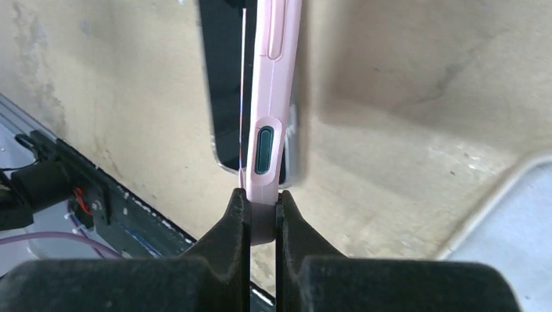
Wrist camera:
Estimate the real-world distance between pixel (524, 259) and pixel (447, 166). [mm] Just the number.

57

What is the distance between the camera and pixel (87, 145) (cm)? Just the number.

43

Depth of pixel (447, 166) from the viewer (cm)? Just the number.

18

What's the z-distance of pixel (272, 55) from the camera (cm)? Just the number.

10

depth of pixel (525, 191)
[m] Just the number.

0.16

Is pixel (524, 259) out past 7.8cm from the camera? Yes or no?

Yes

